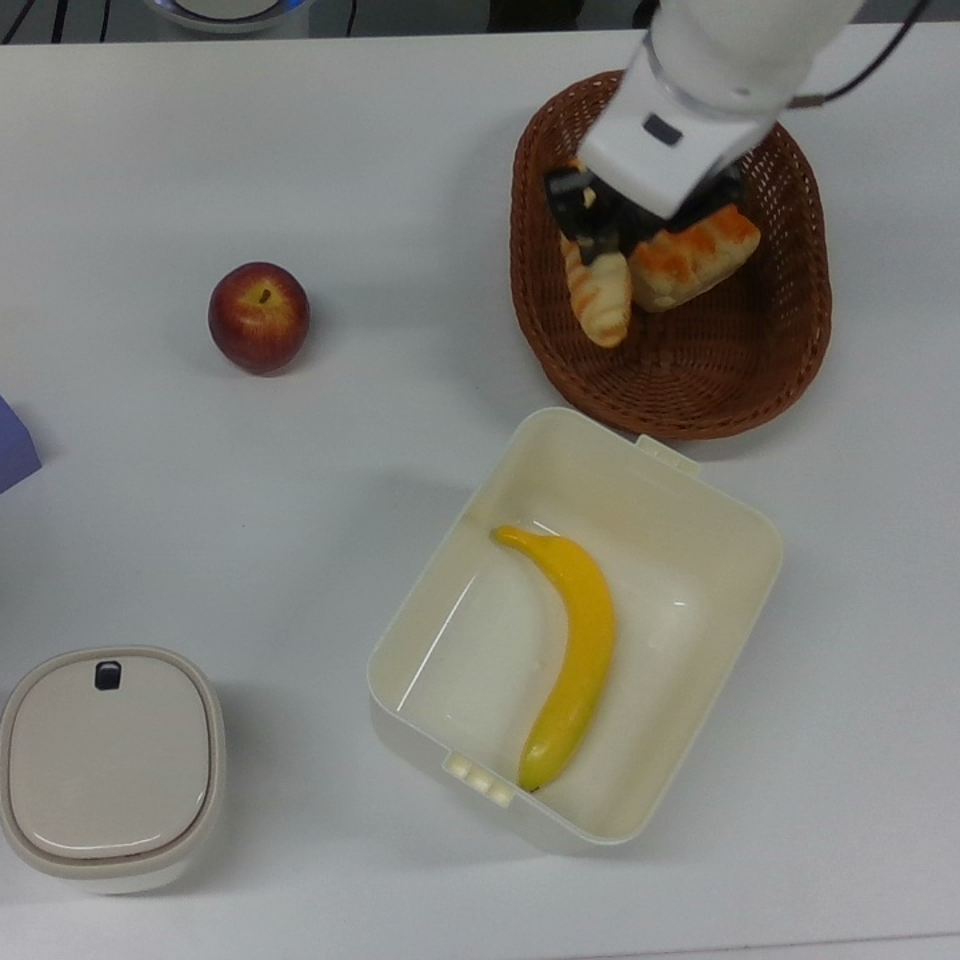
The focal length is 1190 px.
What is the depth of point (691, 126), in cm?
63.5
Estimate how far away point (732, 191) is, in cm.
76.9
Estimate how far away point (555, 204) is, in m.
0.76
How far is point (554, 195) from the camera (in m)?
0.76
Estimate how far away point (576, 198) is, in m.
0.77
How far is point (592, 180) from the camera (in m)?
0.75
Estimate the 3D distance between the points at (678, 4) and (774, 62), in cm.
5.6
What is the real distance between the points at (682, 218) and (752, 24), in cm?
24.4
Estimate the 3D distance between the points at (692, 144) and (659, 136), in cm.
1.8
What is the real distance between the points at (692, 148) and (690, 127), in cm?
1.1
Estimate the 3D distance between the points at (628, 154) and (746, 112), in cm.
6.3
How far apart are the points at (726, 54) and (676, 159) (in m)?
0.06
